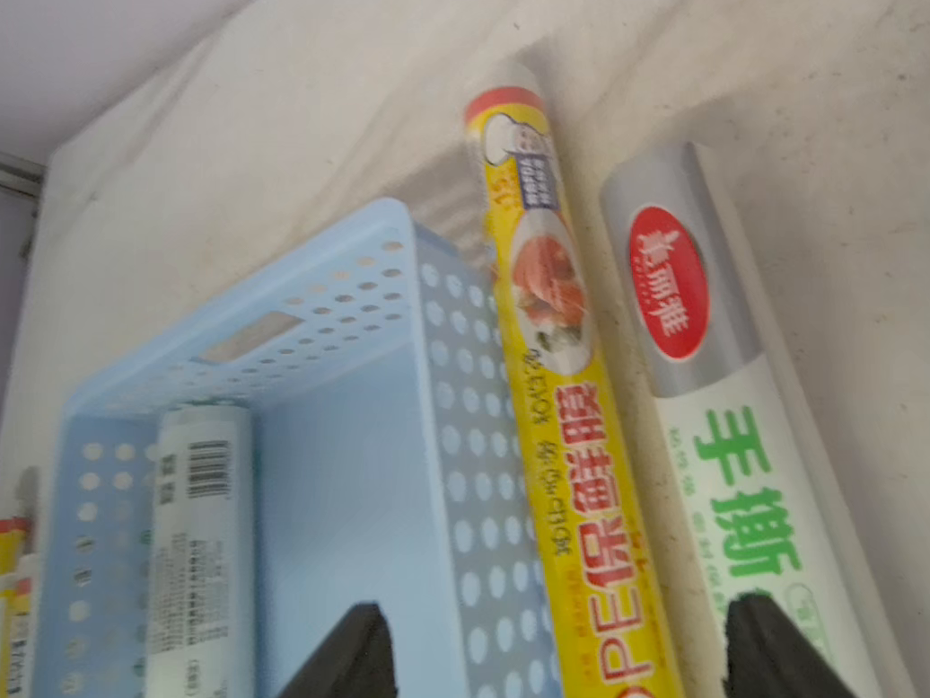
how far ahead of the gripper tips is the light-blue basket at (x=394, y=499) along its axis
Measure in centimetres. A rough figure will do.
Roughly 16 centimetres ahead of the tips.

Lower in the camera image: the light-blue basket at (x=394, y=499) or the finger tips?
In the camera image, the finger tips appear lower than the light-blue basket at (x=394, y=499).

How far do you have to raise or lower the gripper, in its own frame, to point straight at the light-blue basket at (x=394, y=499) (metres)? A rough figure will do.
It's 0.13 metres down in the gripper's frame.

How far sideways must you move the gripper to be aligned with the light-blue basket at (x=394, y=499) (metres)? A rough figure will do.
Around 0.08 metres left.

